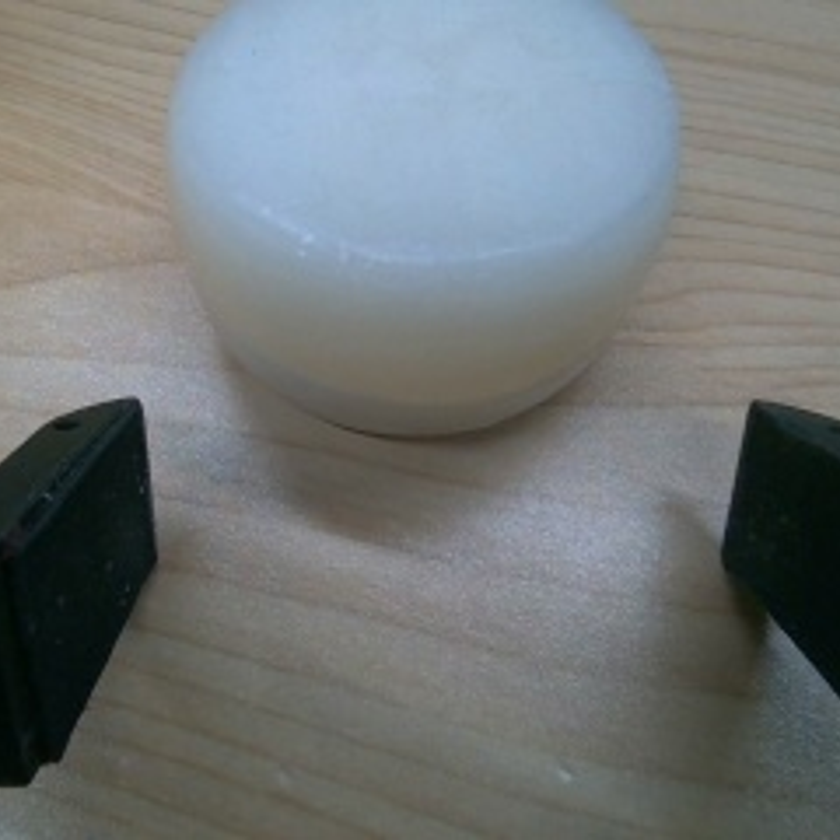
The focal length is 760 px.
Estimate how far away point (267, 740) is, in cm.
9.2
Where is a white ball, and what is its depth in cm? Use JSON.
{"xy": [421, 145], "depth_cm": 8.5}
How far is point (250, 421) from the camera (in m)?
0.11
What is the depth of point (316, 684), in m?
0.10
